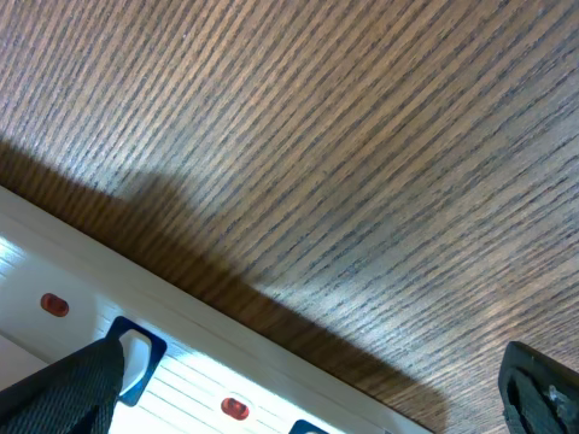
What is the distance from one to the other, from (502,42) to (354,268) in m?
0.06

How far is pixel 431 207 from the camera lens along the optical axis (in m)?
0.09

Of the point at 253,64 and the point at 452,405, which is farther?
the point at 452,405

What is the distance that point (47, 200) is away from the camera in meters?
0.12

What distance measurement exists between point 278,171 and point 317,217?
15 millimetres

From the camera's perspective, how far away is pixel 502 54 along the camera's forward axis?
3.03 inches

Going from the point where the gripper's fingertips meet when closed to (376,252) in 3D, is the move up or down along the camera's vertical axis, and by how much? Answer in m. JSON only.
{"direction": "up", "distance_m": 0.025}

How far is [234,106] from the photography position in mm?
94

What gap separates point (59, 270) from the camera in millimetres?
100

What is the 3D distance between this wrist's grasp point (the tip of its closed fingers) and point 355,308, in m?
0.02

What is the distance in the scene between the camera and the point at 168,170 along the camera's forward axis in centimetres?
10.5

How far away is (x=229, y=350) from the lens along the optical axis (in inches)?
4.07

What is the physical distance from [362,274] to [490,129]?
0.05 metres

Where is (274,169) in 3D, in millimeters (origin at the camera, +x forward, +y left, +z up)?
(98, 4, 12)

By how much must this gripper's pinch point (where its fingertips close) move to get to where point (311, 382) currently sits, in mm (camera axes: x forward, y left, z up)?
(12, -1, -11)

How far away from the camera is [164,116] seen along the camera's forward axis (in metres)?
0.10

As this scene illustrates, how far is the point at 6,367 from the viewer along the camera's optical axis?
0.324 feet

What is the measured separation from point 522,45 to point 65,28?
4.12 inches

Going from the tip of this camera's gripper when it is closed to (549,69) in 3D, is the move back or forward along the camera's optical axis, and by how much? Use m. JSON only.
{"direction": "back", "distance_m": 0.019}

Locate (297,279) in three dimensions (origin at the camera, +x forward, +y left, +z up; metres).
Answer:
(0.107, -0.002, -0.017)

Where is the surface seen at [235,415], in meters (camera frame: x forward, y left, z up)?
(0.100, 0.013, -0.050)

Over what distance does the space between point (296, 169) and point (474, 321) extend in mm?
61

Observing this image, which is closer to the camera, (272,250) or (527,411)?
(527,411)

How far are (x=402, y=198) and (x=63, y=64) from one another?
0.09 metres
